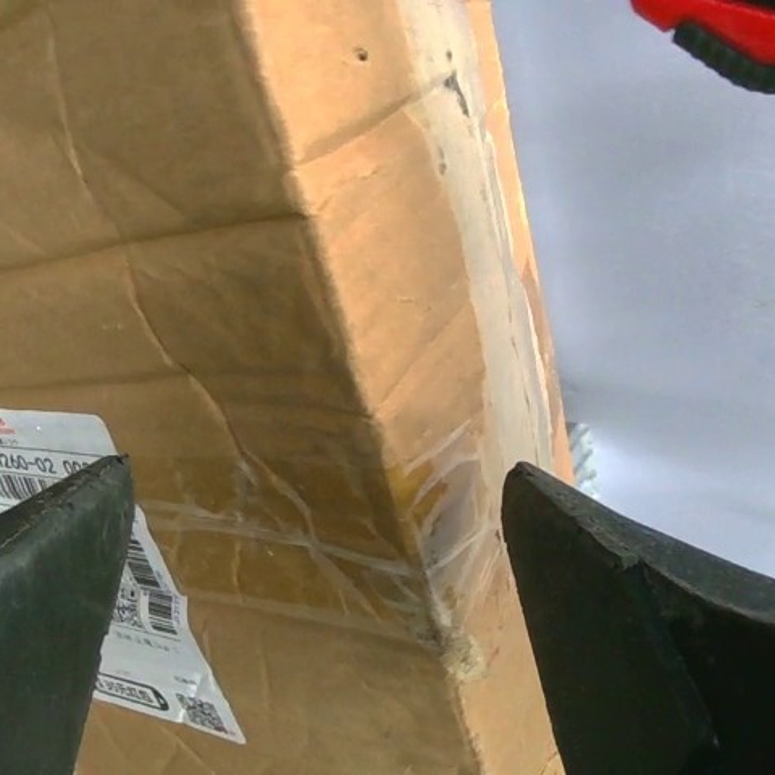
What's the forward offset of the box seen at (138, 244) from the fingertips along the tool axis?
2.1 cm
